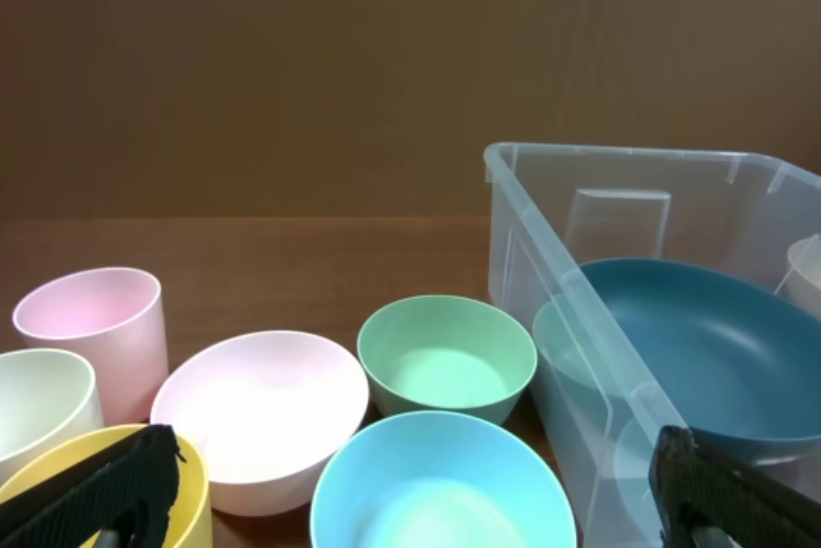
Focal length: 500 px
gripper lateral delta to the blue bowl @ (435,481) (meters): right 0.01
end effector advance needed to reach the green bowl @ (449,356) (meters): 0.25
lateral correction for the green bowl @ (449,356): right
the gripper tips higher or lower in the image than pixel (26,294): lower
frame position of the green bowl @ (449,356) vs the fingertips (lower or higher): higher
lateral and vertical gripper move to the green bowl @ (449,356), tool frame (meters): right 0.02, then down 0.15
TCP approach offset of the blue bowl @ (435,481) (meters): 0.13
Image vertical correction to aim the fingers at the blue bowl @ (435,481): down
